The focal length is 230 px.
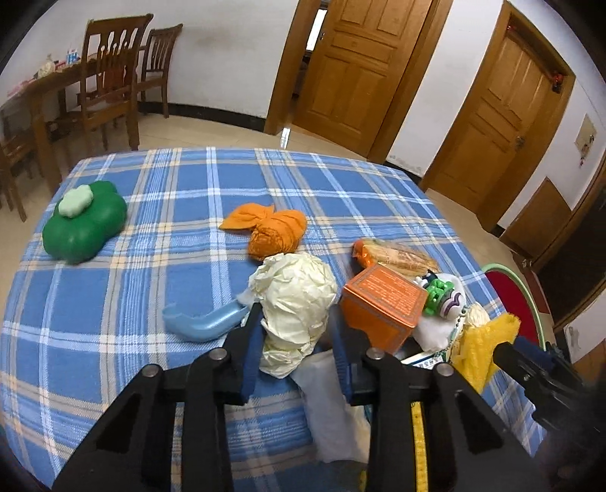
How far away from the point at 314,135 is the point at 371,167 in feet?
5.853

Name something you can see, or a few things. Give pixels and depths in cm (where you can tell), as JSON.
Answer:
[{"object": "white plastic bag", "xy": [332, 409], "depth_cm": 9.5}, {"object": "crumpled cream paper ball", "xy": [295, 295], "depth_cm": 10.6}, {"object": "green clover-shaped box", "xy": [83, 223]}, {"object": "snack bag", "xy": [398, 258], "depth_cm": 18.6}, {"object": "blue plaid table", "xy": [152, 265], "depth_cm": 15.1}, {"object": "orange box", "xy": [383, 302], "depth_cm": 11.3}]

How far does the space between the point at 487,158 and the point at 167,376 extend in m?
2.434

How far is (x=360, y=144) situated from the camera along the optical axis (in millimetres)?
1810

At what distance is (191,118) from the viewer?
5.514 feet

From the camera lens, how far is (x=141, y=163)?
0.755 feet

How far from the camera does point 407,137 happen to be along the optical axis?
1460mm

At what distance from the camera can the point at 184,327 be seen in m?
0.115

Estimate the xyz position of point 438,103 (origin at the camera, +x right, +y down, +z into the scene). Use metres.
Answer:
(0.981, -1.044, 1.193)

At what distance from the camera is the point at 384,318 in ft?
0.353

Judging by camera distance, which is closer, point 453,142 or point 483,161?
point 453,142

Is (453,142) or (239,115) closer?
(453,142)

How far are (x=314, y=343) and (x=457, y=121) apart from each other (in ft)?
6.256

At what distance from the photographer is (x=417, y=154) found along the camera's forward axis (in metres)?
1.529

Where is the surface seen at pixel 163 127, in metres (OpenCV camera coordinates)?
(-1.132, -1.019, 1.487)

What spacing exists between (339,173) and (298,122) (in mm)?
1943

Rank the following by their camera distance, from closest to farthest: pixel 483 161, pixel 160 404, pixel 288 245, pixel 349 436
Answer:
1. pixel 160 404
2. pixel 349 436
3. pixel 288 245
4. pixel 483 161

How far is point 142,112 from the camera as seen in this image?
1618 millimetres
